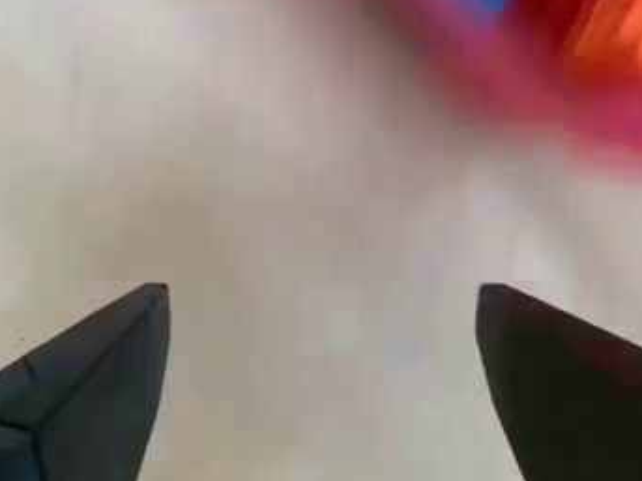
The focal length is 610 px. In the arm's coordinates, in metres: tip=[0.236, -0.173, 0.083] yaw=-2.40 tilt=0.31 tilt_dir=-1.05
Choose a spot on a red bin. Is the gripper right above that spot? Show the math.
Red bin: at (639, 68)
Spot straight below the gripper: (281, 244)
Gap right in the picture: about 0.083 m
Gap up in the picture: about 0.050 m
Picture right, in the arm's axes = (cos(yaw), sin(yaw)) = (cos(-2.40), sin(-2.40)) = (-0.737, -0.675)
Picture up, in the arm's axes = (-sin(yaw), cos(yaw)) = (0.675, -0.737)
Move = gap right * picture right + gap up * picture up = 0.083 * (-0.737, -0.675) + 0.050 * (0.675, -0.737) = (-0.027, -0.093) m
New position = tip + move = (0.236, -0.173) + (-0.027, -0.093) = (0.209, -0.266) m
Length of the move = sqrt((-0.027)^2 + (-0.093)^2) = 0.097 m
Lined up (within 0.02 m)? 0.097 >= 0.02, so no
